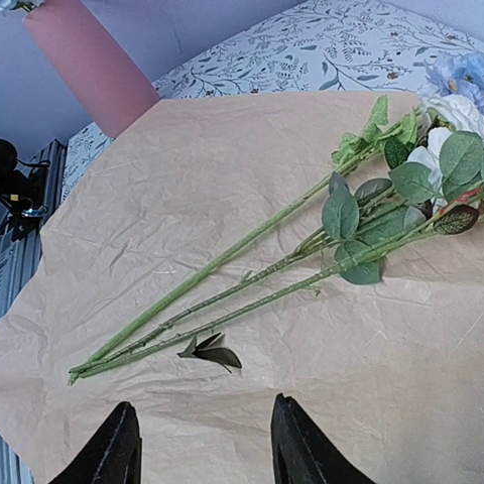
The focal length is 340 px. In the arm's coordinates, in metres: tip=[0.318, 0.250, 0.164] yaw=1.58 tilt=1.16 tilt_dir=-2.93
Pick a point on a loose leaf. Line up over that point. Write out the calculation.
Loose leaf: at (215, 352)
Where the gripper would land: (303, 440)
Gap right in the image ≈ -0.061 m
Gap up in the image ≈ 0.079 m
Image right, in the arm's axes = (cos(yaw), sin(yaw)) = (cos(1.58), sin(1.58)) = (-0.009, 1.000)
Image up, in the arm's axes = (-sin(yaw), cos(yaw)) = (-1.000, -0.009)
Move = gap right × image right + gap up × image up = -0.061 × (-0.009, 1.000) + 0.079 × (-1.000, -0.009) = (-0.078, -0.062) m
Target = tip + move = (0.318, 0.250) + (-0.078, -0.062) = (0.240, 0.188) m
Length of the move = √((-0.078)² + (-0.062)²) = 0.100 m
Lined up already (within 0.02 m)? 0.100 ≥ 0.02, so no
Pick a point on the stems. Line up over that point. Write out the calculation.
Stems: at (280, 264)
Where the gripper would land: (303, 440)
Gap right in the image ≈ 0.004 m
Gap up in the image ≈ 0.140 m
Image right, in the arm's axes = (cos(yaw), sin(yaw)) = (cos(1.58), sin(1.58)) = (-0.009, 1.000)
Image up, in the arm's axes = (-sin(yaw), cos(yaw)) = (-1.000, -0.009)
Move = gap right × image right + gap up × image up = 0.004 × (-0.009, 1.000) + 0.140 × (-1.000, -0.009) = (-0.140, 0.003) m
Target = tip + move = (0.318, 0.250) + (-0.140, 0.003) = (0.178, 0.253) m
Length of the move = √((-0.140)² + 0.003²) = 0.140 m
Lined up already (within 0.02 m)? 0.140 ≥ 0.02, so no
